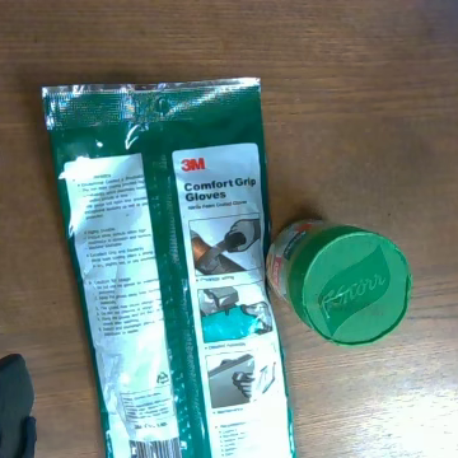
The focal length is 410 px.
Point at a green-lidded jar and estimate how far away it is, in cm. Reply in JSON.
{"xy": [337, 269], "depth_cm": 22.5}
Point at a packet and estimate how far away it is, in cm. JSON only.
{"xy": [157, 144], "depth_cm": 27.3}
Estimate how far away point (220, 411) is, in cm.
29.3
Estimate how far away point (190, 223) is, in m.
0.279
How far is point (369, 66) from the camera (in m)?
0.304
